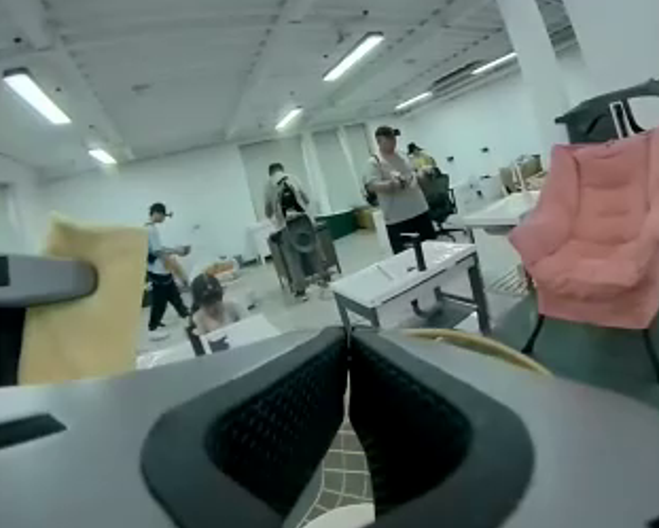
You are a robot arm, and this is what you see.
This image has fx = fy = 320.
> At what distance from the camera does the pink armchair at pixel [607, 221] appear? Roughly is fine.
About 1.2 metres
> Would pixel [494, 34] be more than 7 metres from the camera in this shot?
No
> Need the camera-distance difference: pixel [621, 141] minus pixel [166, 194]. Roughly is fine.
About -4.1 metres
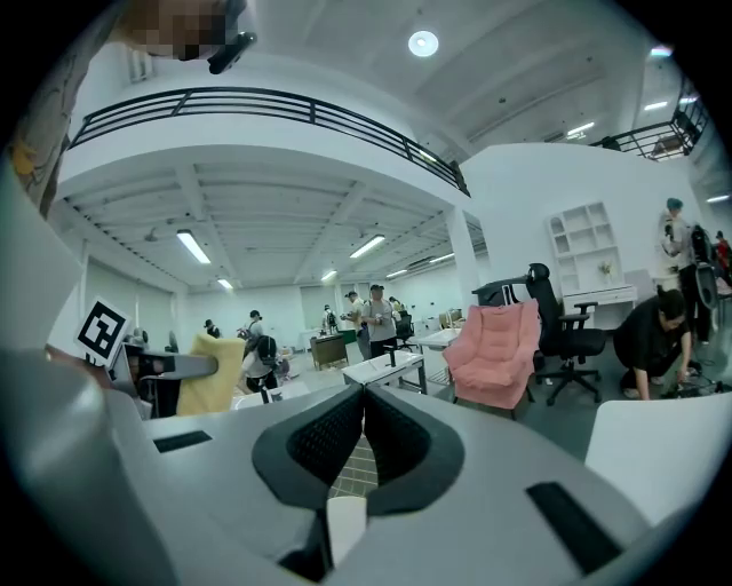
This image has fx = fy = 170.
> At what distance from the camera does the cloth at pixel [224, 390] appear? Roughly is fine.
About 0.2 metres
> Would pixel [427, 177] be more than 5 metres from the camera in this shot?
No
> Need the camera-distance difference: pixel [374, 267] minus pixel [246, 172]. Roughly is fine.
About 4.3 metres
